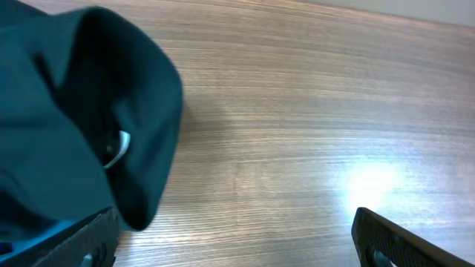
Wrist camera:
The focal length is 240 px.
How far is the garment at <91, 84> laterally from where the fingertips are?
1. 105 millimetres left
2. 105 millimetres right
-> 1
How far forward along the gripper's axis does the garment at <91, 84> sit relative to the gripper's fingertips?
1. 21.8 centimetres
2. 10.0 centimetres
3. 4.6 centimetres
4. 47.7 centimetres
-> 2
